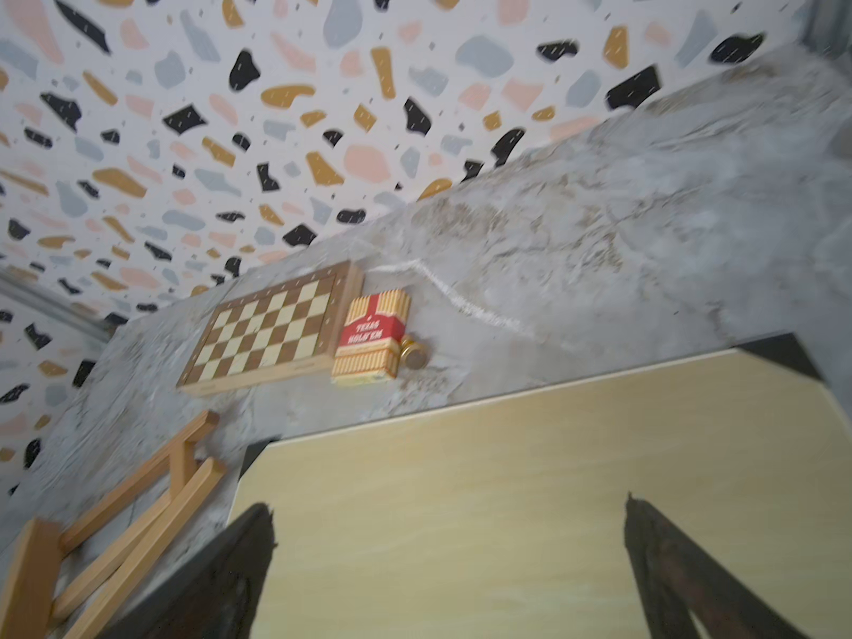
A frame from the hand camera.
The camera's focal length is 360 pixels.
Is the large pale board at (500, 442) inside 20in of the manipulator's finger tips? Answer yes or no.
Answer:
Yes
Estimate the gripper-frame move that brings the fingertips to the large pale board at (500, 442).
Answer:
Right 1.4in, then down 4.2in, then forward 5.3in
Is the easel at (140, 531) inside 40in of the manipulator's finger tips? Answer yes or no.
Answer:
Yes
